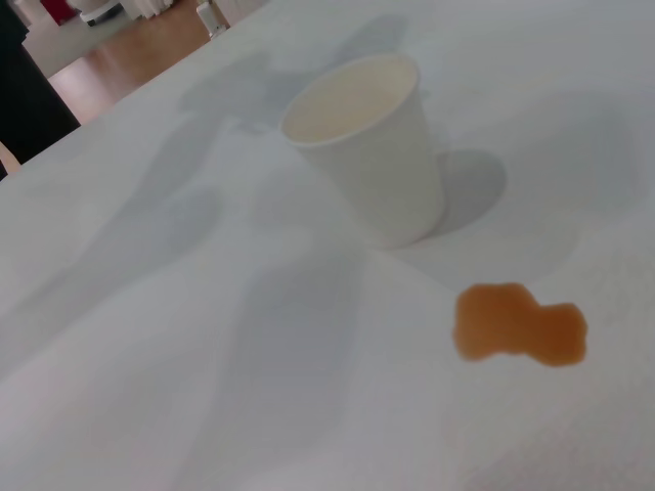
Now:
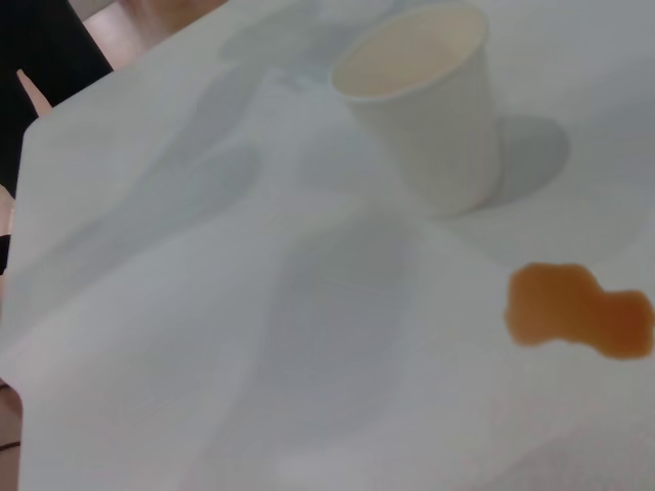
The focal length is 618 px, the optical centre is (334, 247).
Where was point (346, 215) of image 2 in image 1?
[305, 251]
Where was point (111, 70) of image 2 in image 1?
[78, 125]
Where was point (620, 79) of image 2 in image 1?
[548, 112]
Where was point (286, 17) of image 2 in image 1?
[243, 68]
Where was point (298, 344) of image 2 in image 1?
[263, 376]
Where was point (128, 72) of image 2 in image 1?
[94, 125]
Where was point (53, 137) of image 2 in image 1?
[21, 193]
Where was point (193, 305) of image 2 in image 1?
[163, 347]
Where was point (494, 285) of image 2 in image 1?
[443, 308]
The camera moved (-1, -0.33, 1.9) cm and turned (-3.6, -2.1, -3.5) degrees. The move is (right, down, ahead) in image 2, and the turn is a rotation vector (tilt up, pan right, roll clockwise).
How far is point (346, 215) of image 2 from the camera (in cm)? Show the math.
Match in image 1: (305, 251)
Lens distortion: small
Corrected for the turn = (305, 251) rotated by (3.6, 2.1, 3.5) degrees = (329, 211)
Shift in x = 329 - 346 = -17 px
Pixels from centre = 329 - 334 = -5 px
Depth = (focal length * move right - pixels from centre * move ahead) / shift = (618 * (-1) - (-5) * 1.9) / (-17) = (-618 - (-9.5)) / (-17) = -608.5 / (-17) = 35.8 cm
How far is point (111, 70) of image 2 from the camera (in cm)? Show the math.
Match in image 1: (78, 125)
Lens distortion: small
Corrected for the turn = (78, 125) rotated by (3.6, 2.1, 3.5) degrees = (110, 71)
Shift in x = 110 - 111 = -1 px, too small to triangulate
Estimated depth ≈ 113.4 cm
